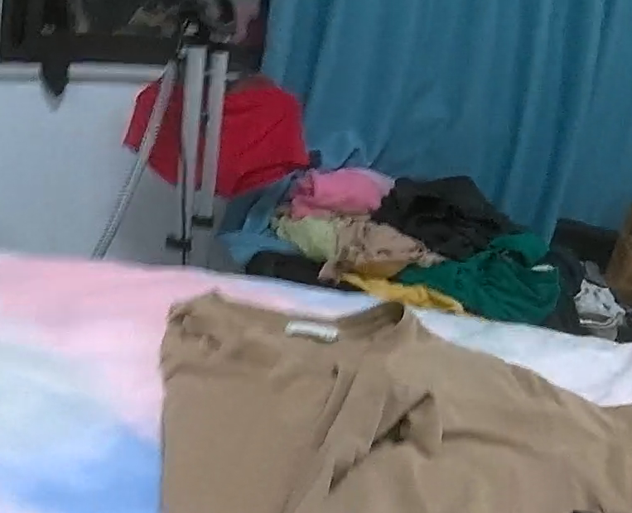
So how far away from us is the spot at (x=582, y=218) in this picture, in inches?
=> Depth: 73.0 inches.
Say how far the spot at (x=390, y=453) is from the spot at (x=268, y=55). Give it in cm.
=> That's roughly 130.5 centimeters.
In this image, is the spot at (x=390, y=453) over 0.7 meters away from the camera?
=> no
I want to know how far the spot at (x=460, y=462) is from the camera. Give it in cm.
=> It's 44.3 centimeters away.
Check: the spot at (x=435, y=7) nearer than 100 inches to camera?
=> yes
